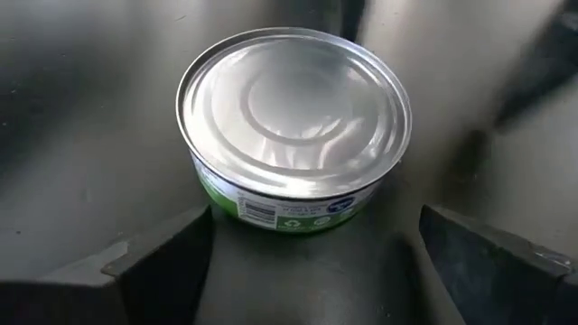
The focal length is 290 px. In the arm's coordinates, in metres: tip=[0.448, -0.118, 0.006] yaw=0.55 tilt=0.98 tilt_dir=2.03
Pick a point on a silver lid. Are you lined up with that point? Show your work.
Silver lid: at (293, 112)
Going straight down, the gripper lands at: (318, 216)
Error right in the image ≈ -0.012 m
Error up in the image ≈ 0.026 m
Image right, in the arm's axes = (cos(yaw), sin(yaw)) = (cos(0.55), sin(0.55)) = (0.853, 0.523)
Image up, in the arm's axes = (-sin(yaw), cos(yaw)) = (-0.523, 0.853)
Move = error right * image right + error up * image up = -0.012 * (0.853, 0.523) + 0.026 * (-0.523, 0.853) = (-0.024, 0.016) m
Target = tip + move = (0.448, -0.118) + (-0.024, 0.016) = (0.424, -0.102) m
Length of the move = sqrt((-0.024)^2 + 0.016^2) = 0.029 m
Lined up (within 0.02 m)? 0.029 >= 0.02, so no
